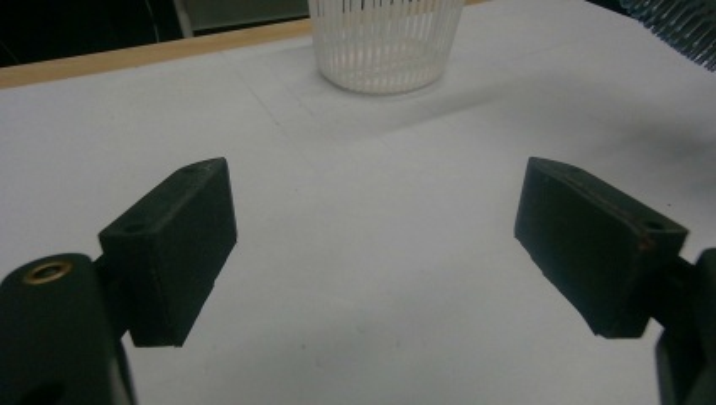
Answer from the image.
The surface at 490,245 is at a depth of 0.21 m.
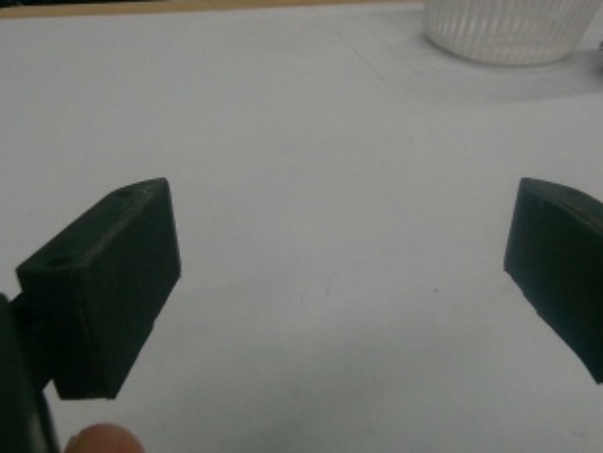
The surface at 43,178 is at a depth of 0.20 m.
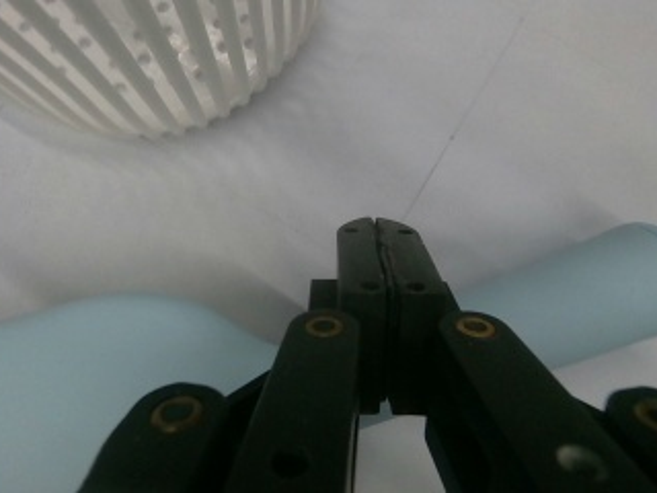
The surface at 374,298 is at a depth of 0.08 m.
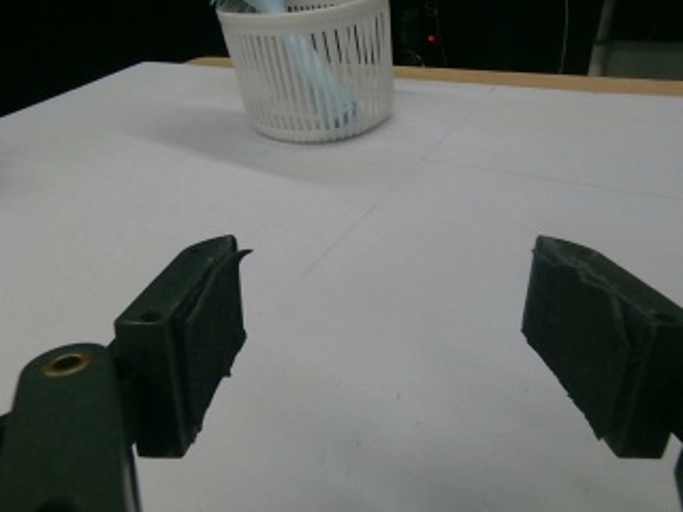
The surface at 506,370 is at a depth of 0.17 m.
